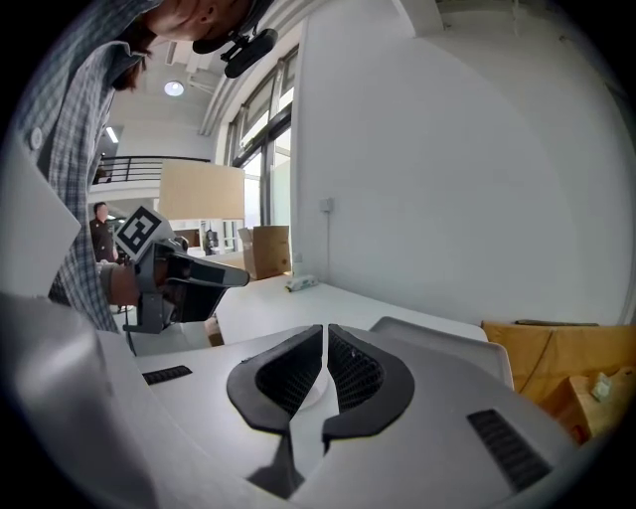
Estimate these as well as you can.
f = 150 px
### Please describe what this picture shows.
A wide-angle view from a gripper shows a white table against a pale wall in a bright indoor space, with a person at the left beside another handheld device and cardboard boxes in the background.

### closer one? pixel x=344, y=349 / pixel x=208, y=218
Pixel x=344, y=349.

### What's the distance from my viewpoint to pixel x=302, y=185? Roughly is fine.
108 cm.

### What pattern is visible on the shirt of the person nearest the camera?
The shirt has a checked pattern.

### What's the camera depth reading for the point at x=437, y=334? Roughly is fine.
34 cm.

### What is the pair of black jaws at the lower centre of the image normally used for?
Gripping and holding objects

